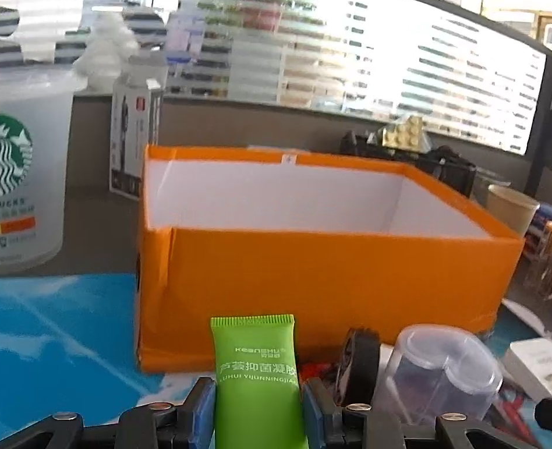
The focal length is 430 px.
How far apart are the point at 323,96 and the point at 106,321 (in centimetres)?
44.9

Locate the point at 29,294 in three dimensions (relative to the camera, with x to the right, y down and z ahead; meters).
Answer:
(-0.208, 0.054, 0.322)

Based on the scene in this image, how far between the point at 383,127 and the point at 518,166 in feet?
1.001

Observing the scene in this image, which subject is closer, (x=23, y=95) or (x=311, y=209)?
(x=23, y=95)

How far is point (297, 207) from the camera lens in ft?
1.529

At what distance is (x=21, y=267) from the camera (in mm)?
358

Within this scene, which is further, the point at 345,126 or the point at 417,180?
the point at 345,126

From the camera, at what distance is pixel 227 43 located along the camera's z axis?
0.559 m

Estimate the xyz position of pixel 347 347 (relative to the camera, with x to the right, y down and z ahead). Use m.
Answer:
(0.048, 0.081, 0.278)

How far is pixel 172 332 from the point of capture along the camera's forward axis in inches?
10.17

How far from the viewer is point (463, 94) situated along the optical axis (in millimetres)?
659

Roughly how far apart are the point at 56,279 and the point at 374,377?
28.3 centimetres

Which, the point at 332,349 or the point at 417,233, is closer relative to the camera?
the point at 332,349

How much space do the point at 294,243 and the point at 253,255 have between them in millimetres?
26

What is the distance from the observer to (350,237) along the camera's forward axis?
0.863ft

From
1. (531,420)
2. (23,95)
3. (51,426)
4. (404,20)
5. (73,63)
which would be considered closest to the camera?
(51,426)

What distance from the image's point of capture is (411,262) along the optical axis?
0.926ft

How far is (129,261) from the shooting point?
15.88 inches

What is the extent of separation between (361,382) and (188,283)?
11.6 centimetres

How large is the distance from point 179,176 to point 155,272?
0.638 feet

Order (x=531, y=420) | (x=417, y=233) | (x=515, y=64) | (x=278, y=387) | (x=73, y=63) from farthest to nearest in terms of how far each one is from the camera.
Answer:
(x=515, y=64) → (x=73, y=63) → (x=417, y=233) → (x=531, y=420) → (x=278, y=387)

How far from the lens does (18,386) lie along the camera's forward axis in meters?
0.229

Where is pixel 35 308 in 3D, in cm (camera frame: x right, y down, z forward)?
(-19.4, 6.3, 30.7)
